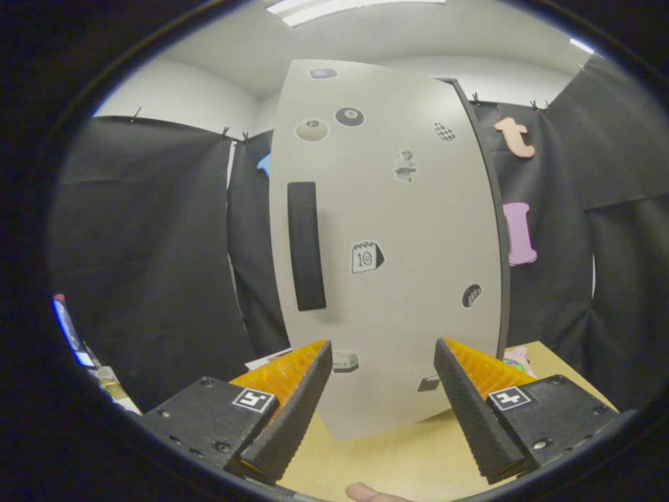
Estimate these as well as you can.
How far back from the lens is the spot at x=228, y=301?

Roughly 1027 mm.

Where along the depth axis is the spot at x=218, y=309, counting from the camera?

Somewhere near 967 mm.

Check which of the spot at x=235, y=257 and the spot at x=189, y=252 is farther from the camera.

The spot at x=235, y=257 is further away.

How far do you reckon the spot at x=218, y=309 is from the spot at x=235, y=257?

Approximately 313 mm.

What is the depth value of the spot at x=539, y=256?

The depth is 639 mm.

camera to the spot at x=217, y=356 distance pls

Around 875 mm.

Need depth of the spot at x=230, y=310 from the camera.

It's about 1023 mm away.

